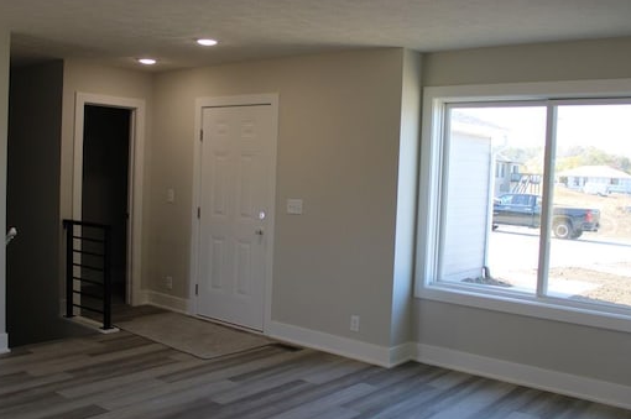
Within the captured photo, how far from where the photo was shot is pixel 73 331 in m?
5.92

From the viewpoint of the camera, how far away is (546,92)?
4.53 meters

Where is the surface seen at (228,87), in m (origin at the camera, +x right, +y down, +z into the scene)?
(-0.83, -1.17, 6.08)

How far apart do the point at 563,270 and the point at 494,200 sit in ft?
2.49

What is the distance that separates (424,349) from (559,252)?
1312mm

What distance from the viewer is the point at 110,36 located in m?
4.88

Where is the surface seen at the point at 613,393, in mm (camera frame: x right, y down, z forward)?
(2015, 1248, 4289)

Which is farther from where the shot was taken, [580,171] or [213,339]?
[213,339]

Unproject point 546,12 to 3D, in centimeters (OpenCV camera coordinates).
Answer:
(133, -113, 366)

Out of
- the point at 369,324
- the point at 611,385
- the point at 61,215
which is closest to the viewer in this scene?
the point at 611,385

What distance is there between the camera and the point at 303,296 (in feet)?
18.0

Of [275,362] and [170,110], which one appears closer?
[275,362]

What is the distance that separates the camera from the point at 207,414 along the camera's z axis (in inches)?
152

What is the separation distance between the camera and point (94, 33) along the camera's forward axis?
481 cm

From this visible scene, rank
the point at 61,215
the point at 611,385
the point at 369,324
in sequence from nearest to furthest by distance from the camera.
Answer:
the point at 611,385 < the point at 369,324 < the point at 61,215

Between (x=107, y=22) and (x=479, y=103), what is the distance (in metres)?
2.83

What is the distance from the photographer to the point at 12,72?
674 centimetres

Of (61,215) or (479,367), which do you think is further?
(61,215)

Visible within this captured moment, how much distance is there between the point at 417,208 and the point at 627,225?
5.07ft

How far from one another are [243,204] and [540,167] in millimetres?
2687

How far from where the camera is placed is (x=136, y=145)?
22.4 feet

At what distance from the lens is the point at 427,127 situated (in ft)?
16.7

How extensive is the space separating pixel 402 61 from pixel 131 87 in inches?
125
